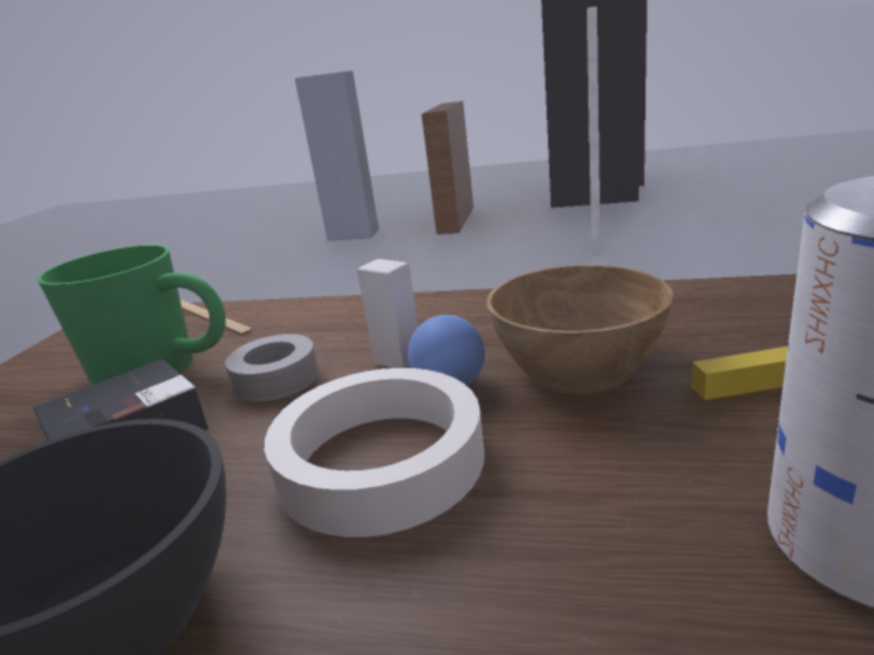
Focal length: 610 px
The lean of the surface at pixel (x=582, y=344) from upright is 11°.
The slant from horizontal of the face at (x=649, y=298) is 74°.
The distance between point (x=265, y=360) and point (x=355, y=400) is 10 centimeters.
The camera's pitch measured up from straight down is 66°.
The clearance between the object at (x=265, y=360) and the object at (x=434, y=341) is 7 centimeters.
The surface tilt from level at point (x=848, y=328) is 90°.
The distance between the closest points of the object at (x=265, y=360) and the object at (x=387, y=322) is 4 centimeters.
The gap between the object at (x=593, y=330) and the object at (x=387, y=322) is 5 centimeters.
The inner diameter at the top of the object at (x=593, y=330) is 9 centimeters.
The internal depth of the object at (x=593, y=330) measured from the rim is 4 centimeters.
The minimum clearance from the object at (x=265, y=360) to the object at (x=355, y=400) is 5 centimeters.
